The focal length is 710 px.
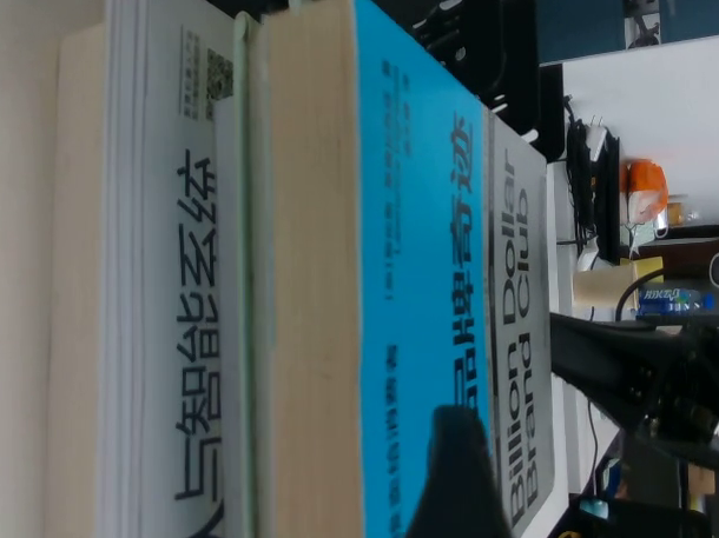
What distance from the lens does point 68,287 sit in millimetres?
210

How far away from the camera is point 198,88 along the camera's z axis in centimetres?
21.4

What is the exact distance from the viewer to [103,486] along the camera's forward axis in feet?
0.601

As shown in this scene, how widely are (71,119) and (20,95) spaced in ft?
0.050

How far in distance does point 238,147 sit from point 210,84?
0.027m

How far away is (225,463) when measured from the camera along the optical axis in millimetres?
212

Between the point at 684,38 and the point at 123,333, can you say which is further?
the point at 684,38

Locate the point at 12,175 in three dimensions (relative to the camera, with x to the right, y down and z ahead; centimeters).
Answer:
(-10.1, -2.7, 20.8)

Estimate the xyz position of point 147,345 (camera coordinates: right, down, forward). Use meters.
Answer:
(-0.057, 0.021, 0.191)

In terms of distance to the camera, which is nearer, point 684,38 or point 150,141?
point 150,141

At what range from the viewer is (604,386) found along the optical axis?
14.64 inches

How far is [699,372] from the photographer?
358 mm

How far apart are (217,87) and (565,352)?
0.237 meters

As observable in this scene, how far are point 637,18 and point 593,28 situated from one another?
0.025m

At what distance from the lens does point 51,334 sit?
21.4 cm

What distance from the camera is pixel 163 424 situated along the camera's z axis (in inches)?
7.62

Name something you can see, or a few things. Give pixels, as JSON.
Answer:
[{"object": "page block side-on", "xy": [304, 279]}]
